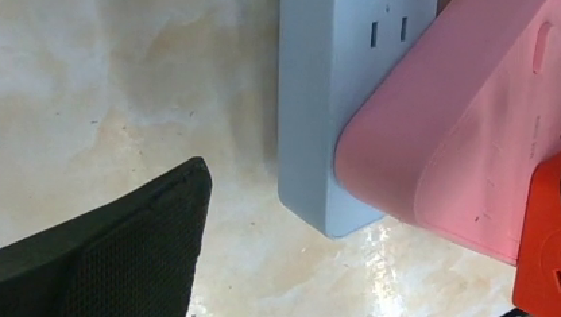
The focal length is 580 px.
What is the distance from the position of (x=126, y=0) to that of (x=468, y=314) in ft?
0.687

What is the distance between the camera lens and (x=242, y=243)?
21.9 cm

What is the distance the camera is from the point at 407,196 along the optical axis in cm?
15.1

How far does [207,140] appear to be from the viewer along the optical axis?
19.7cm

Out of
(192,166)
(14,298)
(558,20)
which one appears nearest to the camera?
(14,298)

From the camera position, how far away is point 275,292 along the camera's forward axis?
0.233m

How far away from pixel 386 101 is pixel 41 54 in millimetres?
96

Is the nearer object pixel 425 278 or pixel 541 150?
pixel 541 150

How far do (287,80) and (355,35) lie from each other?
2.6cm

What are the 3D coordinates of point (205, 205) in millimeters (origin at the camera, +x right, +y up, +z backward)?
(-17, -11, -151)

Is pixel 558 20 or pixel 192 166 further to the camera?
pixel 558 20

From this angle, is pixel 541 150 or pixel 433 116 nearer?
pixel 433 116

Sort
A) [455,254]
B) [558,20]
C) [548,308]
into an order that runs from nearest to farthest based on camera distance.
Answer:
[558,20] < [548,308] < [455,254]

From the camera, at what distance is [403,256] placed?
24.9cm

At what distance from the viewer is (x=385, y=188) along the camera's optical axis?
0.157m

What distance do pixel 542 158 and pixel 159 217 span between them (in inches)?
5.24

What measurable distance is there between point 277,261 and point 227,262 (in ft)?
0.062

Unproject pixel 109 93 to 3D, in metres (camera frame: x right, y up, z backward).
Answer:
(-0.049, 0.019, -0.181)

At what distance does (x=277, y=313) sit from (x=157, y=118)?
0.311 feet

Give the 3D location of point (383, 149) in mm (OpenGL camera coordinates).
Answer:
(28, 2, -157)

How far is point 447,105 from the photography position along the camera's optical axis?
153 mm

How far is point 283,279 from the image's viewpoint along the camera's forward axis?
0.232 meters

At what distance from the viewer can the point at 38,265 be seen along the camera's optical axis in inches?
3.47
